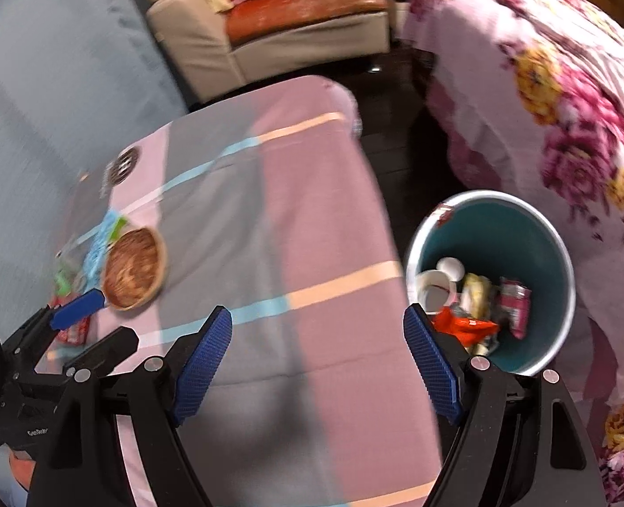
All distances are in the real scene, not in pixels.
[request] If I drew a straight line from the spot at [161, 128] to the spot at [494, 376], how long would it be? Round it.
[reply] ~54 centimetres
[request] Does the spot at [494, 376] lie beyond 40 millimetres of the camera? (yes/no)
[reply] yes
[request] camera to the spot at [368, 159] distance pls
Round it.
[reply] Somewhere near 91 centimetres.
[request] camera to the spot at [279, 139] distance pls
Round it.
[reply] Roughly 32 centimetres from the viewpoint.
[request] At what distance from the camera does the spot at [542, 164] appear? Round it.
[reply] Approximately 27 centimetres.
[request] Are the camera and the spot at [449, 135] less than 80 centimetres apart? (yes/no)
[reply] yes
